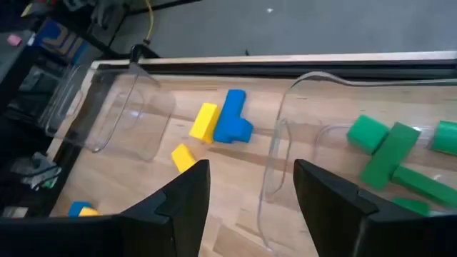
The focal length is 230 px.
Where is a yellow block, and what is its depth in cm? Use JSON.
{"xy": [202, 130], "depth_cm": 37.4}
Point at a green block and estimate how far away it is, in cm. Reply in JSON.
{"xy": [393, 152], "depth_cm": 24.2}
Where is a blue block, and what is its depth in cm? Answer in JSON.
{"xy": [78, 204], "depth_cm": 48.0}
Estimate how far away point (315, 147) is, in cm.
30.5
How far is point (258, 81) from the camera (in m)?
0.391
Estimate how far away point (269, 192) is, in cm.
31.4
